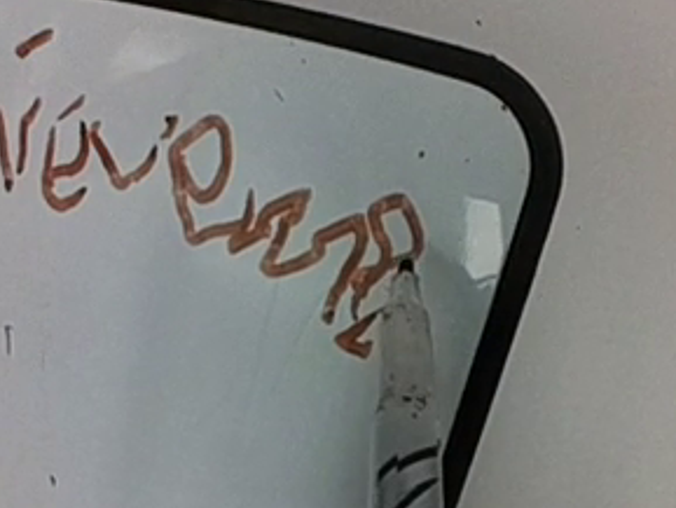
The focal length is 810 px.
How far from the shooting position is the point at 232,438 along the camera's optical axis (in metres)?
0.167

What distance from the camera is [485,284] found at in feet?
0.479

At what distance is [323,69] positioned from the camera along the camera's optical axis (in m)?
0.148

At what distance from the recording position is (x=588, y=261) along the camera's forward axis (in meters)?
0.345

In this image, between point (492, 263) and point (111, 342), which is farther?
point (111, 342)

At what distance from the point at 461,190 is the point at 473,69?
2.2 cm

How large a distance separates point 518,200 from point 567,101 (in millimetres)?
293

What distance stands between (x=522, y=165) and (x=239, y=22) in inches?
2.36

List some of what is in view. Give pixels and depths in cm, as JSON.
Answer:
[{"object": "longer writing", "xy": [57, 143], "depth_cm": 16.7}]

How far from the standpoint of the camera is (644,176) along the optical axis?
1.245 ft

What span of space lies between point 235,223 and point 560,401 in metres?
0.190

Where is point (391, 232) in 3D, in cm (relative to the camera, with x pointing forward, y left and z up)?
(14.9, -1.0, 0.4)

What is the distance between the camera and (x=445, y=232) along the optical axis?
0.481 feet

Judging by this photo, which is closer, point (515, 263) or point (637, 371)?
point (515, 263)

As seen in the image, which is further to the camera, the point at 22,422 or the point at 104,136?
the point at 22,422

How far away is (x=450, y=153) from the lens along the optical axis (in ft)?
0.471

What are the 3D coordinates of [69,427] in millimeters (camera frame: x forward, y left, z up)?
(180, 64, -39)

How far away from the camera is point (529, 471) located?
284 millimetres
